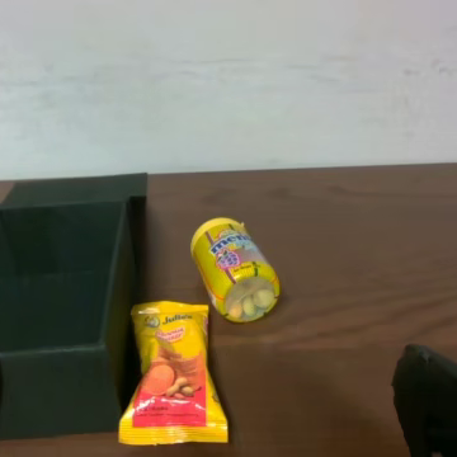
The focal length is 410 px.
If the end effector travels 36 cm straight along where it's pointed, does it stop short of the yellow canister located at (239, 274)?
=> No.
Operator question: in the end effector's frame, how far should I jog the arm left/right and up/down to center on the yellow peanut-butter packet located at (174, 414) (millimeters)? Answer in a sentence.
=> Move the gripper 11 mm to the left and 136 mm down.
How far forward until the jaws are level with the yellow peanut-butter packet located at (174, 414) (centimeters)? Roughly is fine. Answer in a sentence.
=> Measured along the approach axis, the fingertips are short of the yellow peanut-butter packet located at (174, 414) by 11 cm.
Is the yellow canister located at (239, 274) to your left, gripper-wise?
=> No.
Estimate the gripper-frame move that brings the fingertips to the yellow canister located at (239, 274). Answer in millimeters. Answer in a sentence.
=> It's 35 mm to the right, 91 mm down and 197 mm forward.
